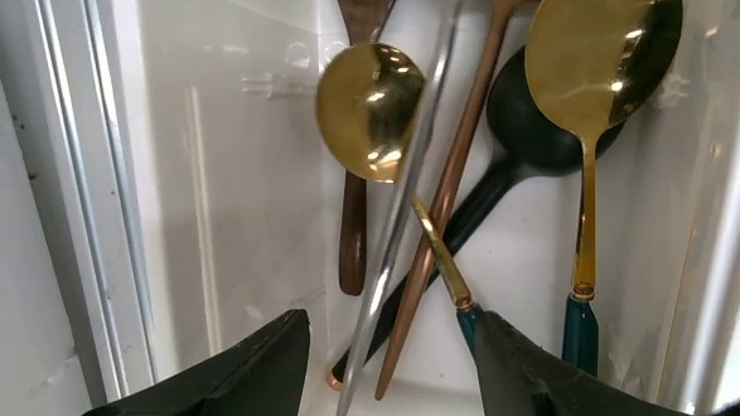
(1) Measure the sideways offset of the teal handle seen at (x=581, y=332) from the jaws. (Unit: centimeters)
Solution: right by 6.8 centimetres
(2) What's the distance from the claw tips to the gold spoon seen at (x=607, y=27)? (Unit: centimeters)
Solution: 9.8 centimetres
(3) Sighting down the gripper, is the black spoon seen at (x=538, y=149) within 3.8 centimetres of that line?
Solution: no
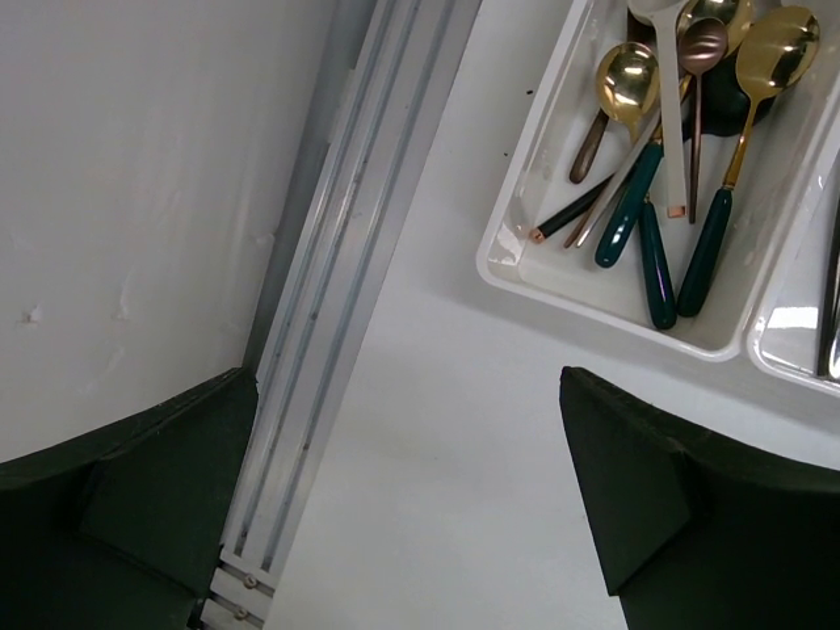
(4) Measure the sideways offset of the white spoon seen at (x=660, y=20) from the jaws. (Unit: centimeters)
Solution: right by 15.8 centimetres
